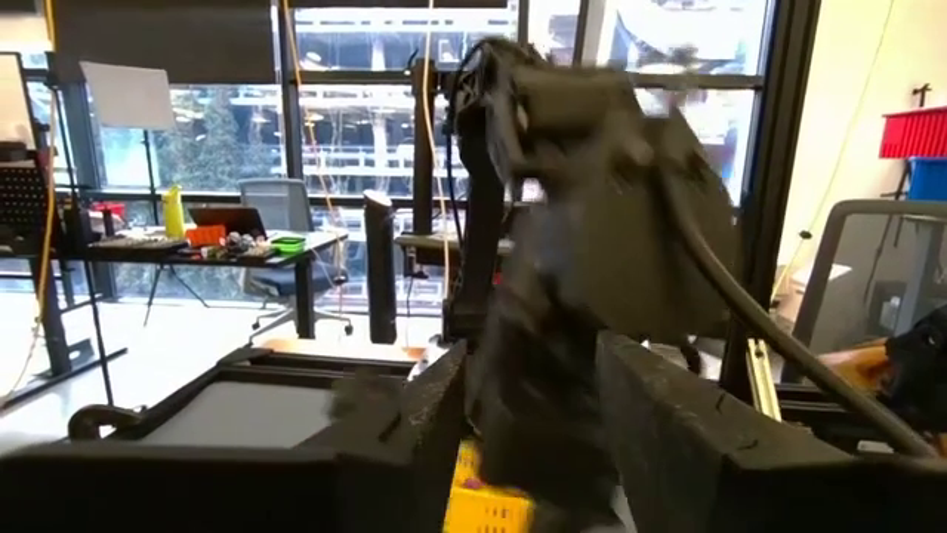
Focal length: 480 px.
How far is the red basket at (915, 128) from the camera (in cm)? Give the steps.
True size: about 20.3 cm
Edges: (912, 111), (912, 156)
Apparent size = 156 - 111 = 45 px
Depth = focal length * true size / apparent size = 480 * 20.3 / 45 = 216.5 cm
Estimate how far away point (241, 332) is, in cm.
324.2
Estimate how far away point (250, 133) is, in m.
3.388
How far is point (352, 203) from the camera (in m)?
3.518
